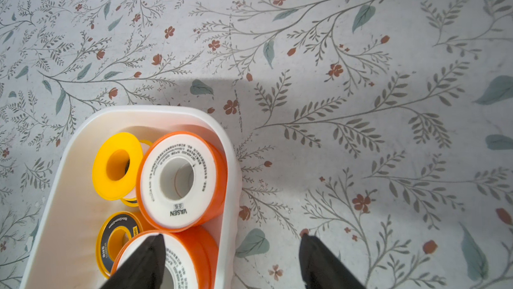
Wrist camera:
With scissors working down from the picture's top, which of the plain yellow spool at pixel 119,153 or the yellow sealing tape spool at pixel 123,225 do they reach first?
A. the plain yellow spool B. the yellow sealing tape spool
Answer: A
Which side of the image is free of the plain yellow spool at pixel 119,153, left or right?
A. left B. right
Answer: B
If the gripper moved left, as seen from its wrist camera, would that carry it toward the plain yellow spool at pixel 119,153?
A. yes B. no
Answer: A
